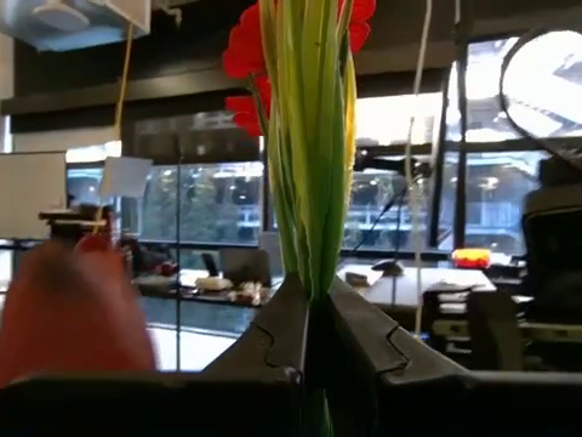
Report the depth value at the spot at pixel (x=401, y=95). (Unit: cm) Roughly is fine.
Its depth is about 295 centimetres.
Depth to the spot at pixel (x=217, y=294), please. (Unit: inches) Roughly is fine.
Depth: 82 inches.
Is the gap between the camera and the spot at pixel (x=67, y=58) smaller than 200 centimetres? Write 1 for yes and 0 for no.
0
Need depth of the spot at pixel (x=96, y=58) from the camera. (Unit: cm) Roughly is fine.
I'd estimate 373 centimetres.
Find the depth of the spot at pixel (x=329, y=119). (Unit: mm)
It's 99 millimetres away.
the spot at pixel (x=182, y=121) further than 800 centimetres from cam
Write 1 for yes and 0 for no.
0
